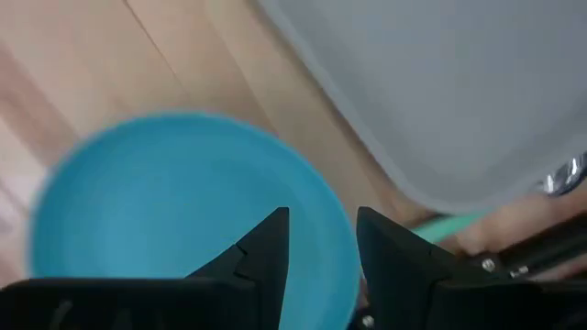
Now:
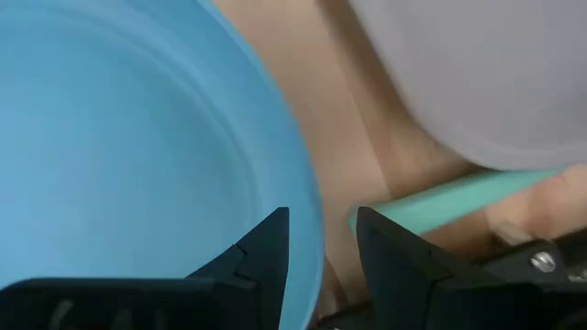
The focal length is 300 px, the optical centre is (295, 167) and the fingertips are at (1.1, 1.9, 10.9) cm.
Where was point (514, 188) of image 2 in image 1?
[466, 223]
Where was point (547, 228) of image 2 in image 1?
[497, 246]
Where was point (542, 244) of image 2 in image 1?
[488, 254]
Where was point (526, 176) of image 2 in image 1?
[472, 215]
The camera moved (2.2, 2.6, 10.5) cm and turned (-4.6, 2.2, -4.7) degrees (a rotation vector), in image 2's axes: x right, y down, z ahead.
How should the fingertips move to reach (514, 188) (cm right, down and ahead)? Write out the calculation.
Match in image 1: (466, 223)
Lens distortion: small
Without the rotation = (466, 223) rotated by (4.6, -2.2, 4.7) degrees = (445, 210)
Disparity in x = 445 - 514 = -69 px
Pixels from centre = 445 - 295 = 150 px
Depth = (focal length * move right - pixels from centre * move ahead) / disparity = (300 * 2.2 - 150 * 10.5) / (-69) = (660 - 1575) / (-69) = -915 / (-69) = 13.3 cm
Right of the camera = (x - centre x) * depth / focal length = (514 - 295) * 13.3 / 300 = 9.7 cm
Down from the camera = (y - centre y) * depth / focal length = (188 - 167) * 13.3 / 300 = 0.9 cm
Offset = (right, down, depth) - fingertips = (9.7, 0.9, 13.3) - (1.1, 1.9, 10.9) = (8.6, -1.0, 2.4) cm
Would closing now pinch that exact spot? no
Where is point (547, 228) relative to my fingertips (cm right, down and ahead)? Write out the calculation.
Match in image 1: (497, 246)
Lens distortion: small
Without the rotation = (497, 246) rotated by (4.6, -2.2, 4.7) degrees = (471, 234)
Disparity in x = 471 - 547 = -76 px
Pixels from centre = 471 - 295 = 176 px
Depth = (focal length * move right - pixels from centre * move ahead) / disparity = (300 * 2.2 - 176 * 10.5) / (-76) = (660 - 1848) / (-76) = -1188 / (-76) = 15.6 cm
Right of the camera: about 13.2 cm
Down from the camera: about 3.3 cm
Offset = (right, down, depth) - fingertips = (13.2, 3.3, 15.6) - (1.1, 1.9, 10.9) = (12.1, 1.4, 4.7) cm
Would closing now pinch that exact spot? no
